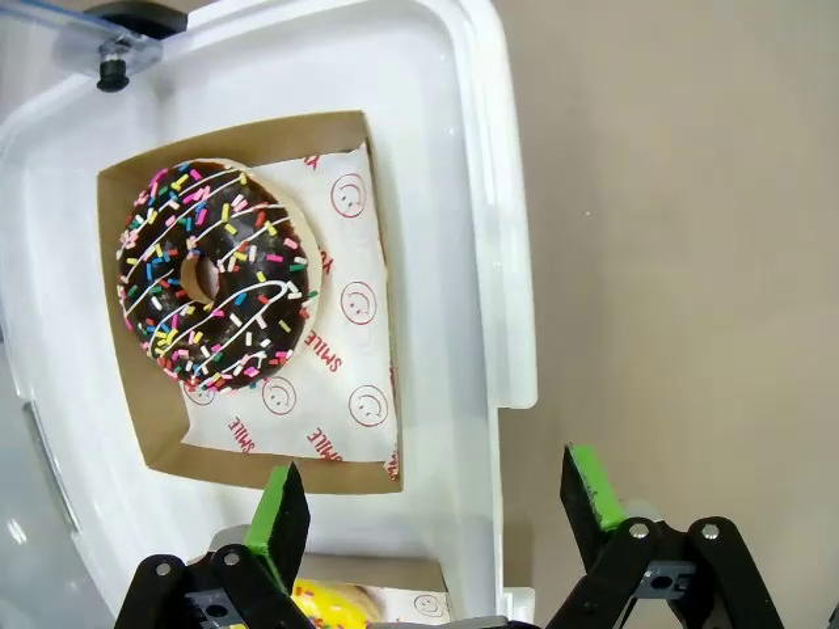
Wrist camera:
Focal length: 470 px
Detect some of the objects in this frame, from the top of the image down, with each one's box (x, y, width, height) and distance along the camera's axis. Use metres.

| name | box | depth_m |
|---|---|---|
| white plastic bin | [0, 0, 536, 617] | 0.165 |
| brown cardboard tray | [97, 111, 304, 383] | 0.204 |
| white printed paper | [182, 144, 215, 332] | 0.205 |
| chocolate sprinkle donut | [117, 159, 204, 233] | 0.158 |
| yellow donut | [292, 579, 88, 50] | 0.202 |
| white printed paper | [359, 586, 92, 39] | 0.228 |

